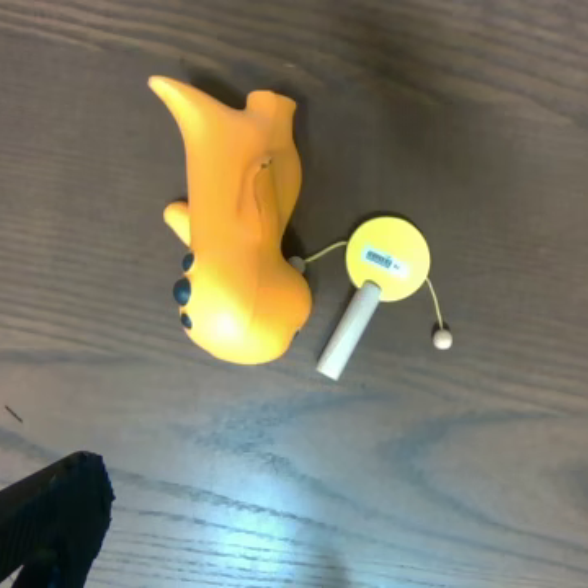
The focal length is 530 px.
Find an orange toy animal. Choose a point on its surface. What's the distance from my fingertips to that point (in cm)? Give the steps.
Where the fingertips would meet: at (346, 482), depth ~ 9.5 cm
Orange toy animal: at (240, 291), depth ~ 25.2 cm
Forward = object depth - fingertip depth = 25.2 - 9.5 = 15.7 cm
Right of the fingertips ~ -5.2 cm
Down from the fingertips ~ -3.5 cm
Straight-line distance = sqrt(forward**2 + right**2 + down**2) = sqrt(15.7**2 + (-5.2)**2 + (-3.5)**2) = 16.9 cm
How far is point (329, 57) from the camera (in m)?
0.329
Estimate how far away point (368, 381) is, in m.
0.318
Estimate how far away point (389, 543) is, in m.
0.312
